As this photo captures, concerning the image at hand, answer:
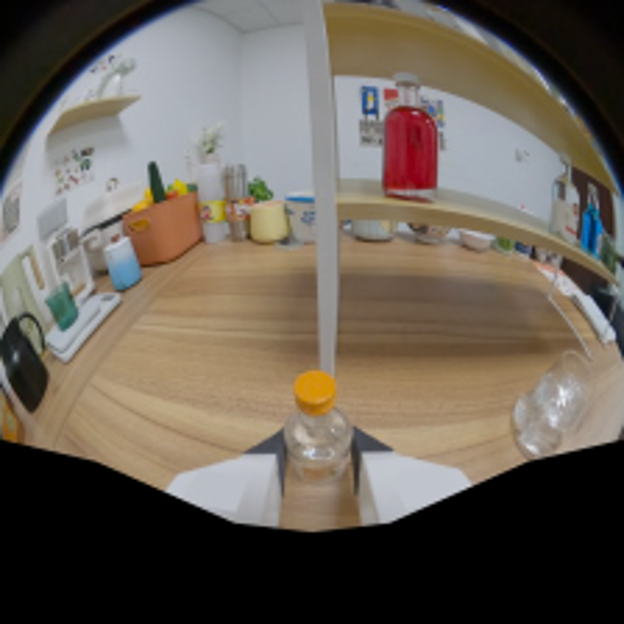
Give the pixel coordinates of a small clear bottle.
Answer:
(316, 438)

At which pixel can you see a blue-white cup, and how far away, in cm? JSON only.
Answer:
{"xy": [121, 260], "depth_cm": 38.2}

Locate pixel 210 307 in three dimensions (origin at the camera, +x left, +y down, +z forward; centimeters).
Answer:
(15.0, -0.9, 33.7)

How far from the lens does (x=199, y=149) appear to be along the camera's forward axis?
1.007 meters

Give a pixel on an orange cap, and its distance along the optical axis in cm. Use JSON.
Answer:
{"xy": [316, 391], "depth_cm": 9.8}

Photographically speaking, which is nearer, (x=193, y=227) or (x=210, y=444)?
(x=210, y=444)

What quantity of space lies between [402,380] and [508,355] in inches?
6.17

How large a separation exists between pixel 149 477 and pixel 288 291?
306mm

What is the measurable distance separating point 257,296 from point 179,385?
17.8 centimetres

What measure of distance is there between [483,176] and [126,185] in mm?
2364

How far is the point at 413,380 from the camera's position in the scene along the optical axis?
0.215 meters

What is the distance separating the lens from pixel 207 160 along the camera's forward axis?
1.026m

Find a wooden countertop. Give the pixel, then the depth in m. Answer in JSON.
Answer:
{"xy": [405, 335], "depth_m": 0.269}

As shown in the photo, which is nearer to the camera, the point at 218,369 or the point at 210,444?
the point at 210,444

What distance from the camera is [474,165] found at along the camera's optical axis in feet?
4.561

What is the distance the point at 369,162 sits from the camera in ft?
5.182

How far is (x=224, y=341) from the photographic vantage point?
275 millimetres

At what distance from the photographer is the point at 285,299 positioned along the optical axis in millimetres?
344

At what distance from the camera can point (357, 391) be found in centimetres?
21.1

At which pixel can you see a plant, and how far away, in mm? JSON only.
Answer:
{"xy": [266, 215], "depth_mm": 511}

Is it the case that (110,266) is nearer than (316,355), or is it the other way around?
(316,355)

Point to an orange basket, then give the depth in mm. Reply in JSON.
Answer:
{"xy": [168, 227], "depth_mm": 463}

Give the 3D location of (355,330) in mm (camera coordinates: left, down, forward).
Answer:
(-50, 19, 282)
